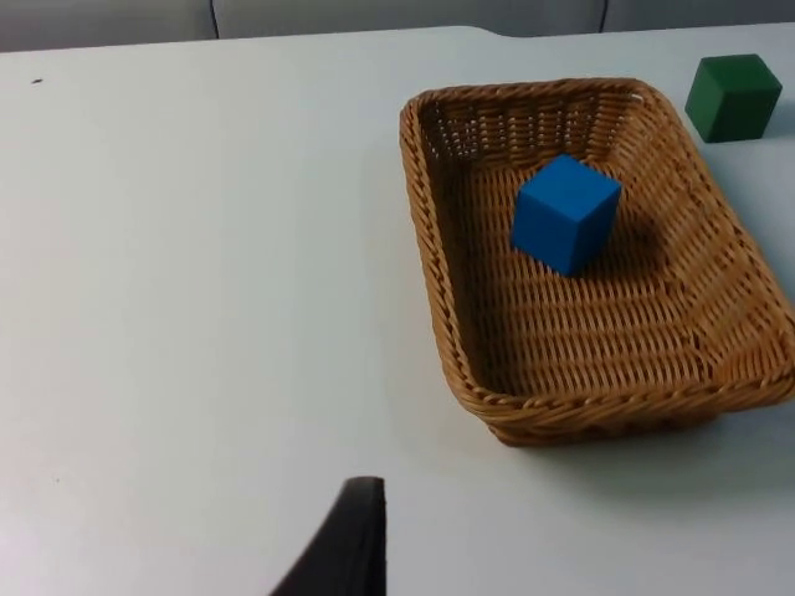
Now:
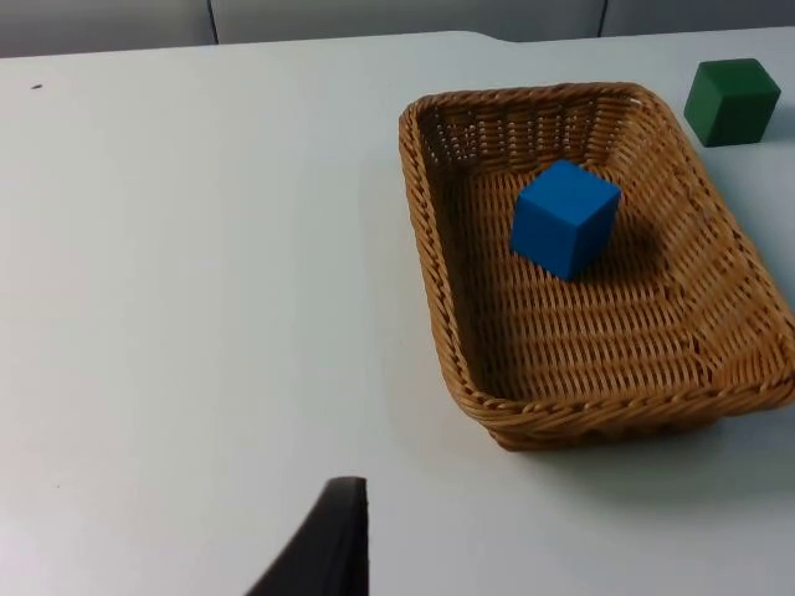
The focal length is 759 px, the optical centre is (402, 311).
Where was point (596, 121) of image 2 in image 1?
[597, 116]
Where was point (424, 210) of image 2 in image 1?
[424, 205]
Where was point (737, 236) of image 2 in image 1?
[737, 232]
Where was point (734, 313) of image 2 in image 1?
[735, 309]
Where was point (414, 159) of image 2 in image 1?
[414, 154]
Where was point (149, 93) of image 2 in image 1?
[149, 88]
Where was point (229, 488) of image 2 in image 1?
[229, 483]
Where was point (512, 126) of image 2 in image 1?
[513, 121]
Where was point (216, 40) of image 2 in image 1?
[217, 34]
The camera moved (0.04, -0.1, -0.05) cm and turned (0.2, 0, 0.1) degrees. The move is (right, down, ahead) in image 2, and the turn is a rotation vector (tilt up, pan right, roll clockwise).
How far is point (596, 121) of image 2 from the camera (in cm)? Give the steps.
In image 1: (597, 116)
Lens distortion: small
Corrected for the turn = (597, 116) rotated by (-0.2, 0, -0.1) degrees = (596, 118)
Disparity in y = 118 - 121 = -3 px, too small to triangulate
Depth: about 60.1 cm
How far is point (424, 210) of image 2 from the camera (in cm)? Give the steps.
In image 1: (424, 205)
Lens distortion: small
Corrected for the turn = (424, 205) rotated by (-0.2, 0, -0.1) degrees = (424, 208)
Disparity in y = 208 - 210 = -2 px, too small to triangulate
Depth: about 50.1 cm
